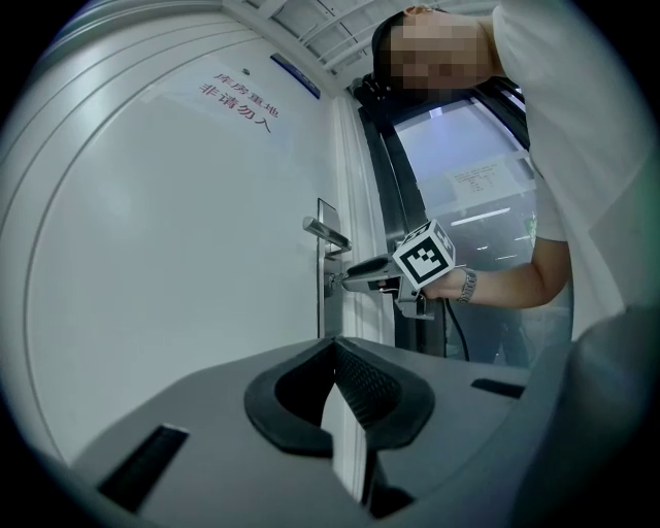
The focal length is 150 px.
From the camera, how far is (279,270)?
0.826 feet

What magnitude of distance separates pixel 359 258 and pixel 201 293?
13.42 inches

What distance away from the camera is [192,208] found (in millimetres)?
156

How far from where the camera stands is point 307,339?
266 mm

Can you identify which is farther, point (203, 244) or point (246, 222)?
point (246, 222)

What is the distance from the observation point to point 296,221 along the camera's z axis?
29.9cm

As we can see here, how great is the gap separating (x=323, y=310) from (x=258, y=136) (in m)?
0.38

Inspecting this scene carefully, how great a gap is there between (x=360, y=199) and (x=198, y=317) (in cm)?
48.5

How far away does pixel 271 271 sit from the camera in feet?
0.78

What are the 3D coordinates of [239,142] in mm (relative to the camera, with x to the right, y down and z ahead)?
(-165, -218, 216)

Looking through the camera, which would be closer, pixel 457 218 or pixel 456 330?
pixel 456 330

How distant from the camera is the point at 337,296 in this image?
343 mm

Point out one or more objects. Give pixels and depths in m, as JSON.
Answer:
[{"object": "white door", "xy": [186, 259], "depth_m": 0.146}]

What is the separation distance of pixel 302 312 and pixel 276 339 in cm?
6.7

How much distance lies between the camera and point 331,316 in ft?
1.04

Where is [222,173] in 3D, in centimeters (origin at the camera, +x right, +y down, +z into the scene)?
(-16.6, -13.7, 19.1)

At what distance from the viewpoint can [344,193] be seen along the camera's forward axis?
1.437ft

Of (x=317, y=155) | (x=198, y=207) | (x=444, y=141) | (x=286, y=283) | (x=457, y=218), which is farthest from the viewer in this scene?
(x=444, y=141)
